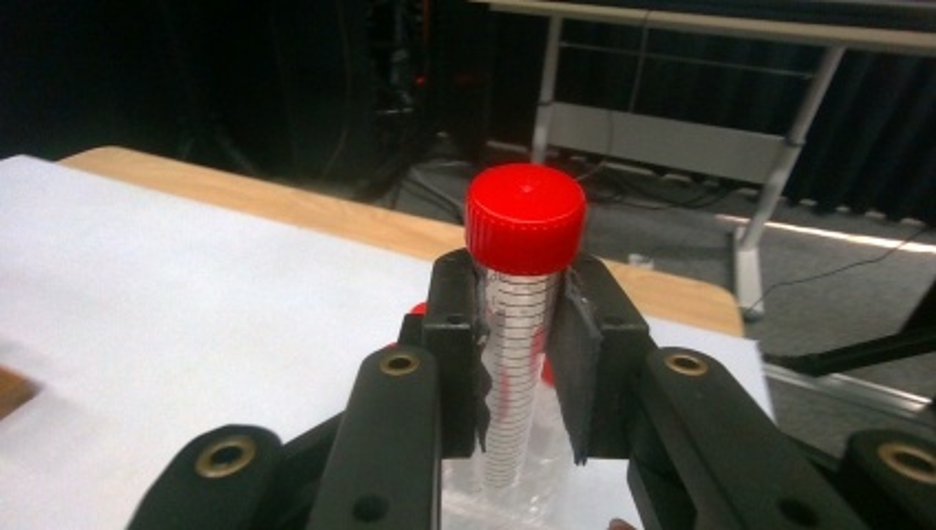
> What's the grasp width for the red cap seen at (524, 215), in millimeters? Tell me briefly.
In reality, the red cap seen at (524, 215) is 19 millimeters wide.
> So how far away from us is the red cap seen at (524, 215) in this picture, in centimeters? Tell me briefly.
The camera is separated from the red cap seen at (524, 215) by 7.5 centimeters.
